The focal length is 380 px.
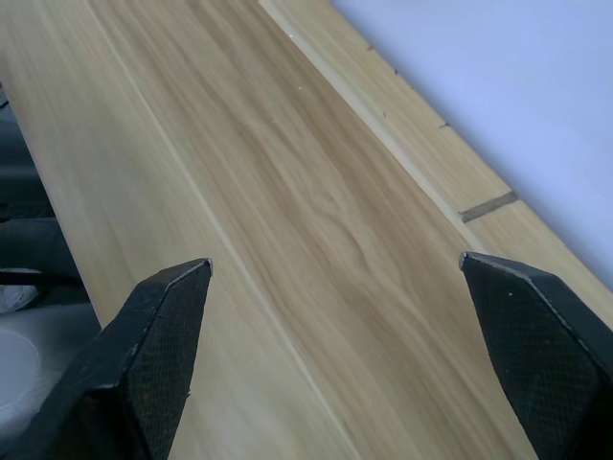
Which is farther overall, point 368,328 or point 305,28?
point 305,28

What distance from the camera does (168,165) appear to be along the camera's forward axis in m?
0.260

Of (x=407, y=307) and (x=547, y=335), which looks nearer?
(x=547, y=335)

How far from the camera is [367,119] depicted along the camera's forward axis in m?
0.269

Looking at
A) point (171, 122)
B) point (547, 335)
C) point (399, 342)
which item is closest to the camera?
point (547, 335)

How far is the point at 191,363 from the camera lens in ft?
0.283

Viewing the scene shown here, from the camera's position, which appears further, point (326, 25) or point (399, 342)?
point (326, 25)

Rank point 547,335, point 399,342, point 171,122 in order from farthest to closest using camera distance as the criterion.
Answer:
1. point 171,122
2. point 399,342
3. point 547,335

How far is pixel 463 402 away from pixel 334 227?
12.2 centimetres

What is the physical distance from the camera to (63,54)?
30.4 centimetres

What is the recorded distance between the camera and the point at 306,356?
21.2cm

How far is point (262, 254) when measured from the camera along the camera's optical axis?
0.234 m

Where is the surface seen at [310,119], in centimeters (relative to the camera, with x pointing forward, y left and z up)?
(27.1, -0.3, 7.7)

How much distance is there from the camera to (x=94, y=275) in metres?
0.232

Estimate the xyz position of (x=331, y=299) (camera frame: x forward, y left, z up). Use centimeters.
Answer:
(22.3, -1.5, -4.4)

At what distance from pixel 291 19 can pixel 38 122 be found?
21.3cm

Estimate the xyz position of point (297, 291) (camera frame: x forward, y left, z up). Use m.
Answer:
(0.225, 0.006, -0.039)

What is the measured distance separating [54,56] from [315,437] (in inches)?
13.60

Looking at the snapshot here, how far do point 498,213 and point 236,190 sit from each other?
17.3cm

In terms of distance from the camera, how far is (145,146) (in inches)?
10.50

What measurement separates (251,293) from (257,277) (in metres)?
0.010

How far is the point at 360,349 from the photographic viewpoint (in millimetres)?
213

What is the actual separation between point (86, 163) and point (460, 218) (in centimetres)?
25.8
